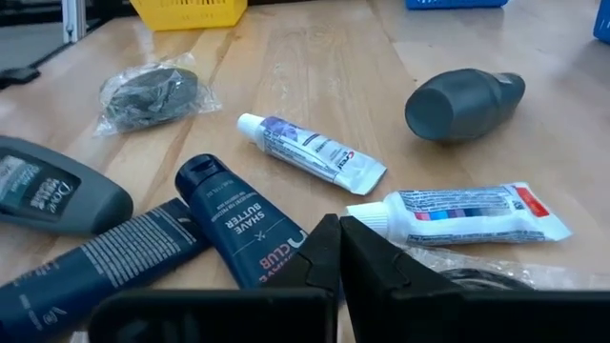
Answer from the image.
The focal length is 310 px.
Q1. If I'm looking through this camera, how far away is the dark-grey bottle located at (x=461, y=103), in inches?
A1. 6.9 inches.

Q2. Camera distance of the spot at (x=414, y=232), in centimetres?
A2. 14.1 centimetres.

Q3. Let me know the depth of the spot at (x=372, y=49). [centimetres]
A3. 33.7 centimetres.

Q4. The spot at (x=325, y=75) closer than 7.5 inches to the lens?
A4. Nope.

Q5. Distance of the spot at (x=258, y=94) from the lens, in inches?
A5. 11.0 inches.

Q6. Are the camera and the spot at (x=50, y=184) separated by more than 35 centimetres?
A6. Nope.

